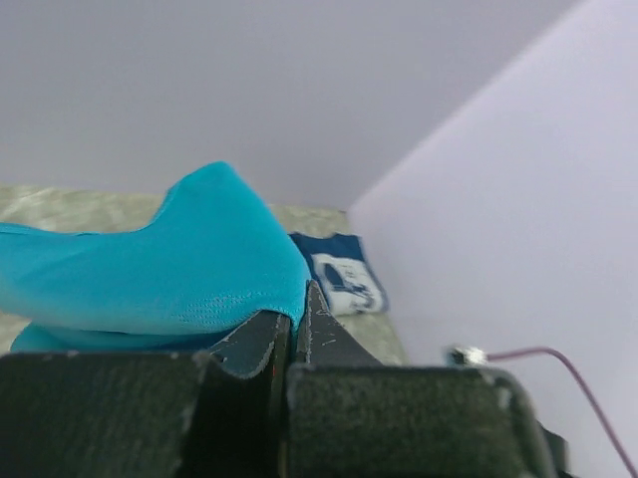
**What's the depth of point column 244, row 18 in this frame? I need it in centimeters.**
48.0cm from the camera.

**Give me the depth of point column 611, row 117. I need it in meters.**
Estimated at 0.652m.

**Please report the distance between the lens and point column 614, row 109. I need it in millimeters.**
Somewhere near 650mm.

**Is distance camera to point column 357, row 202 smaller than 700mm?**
no

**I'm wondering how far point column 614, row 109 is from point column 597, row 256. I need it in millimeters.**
250mm

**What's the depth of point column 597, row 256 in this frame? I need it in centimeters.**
It's roughly 66.4cm from the lens.

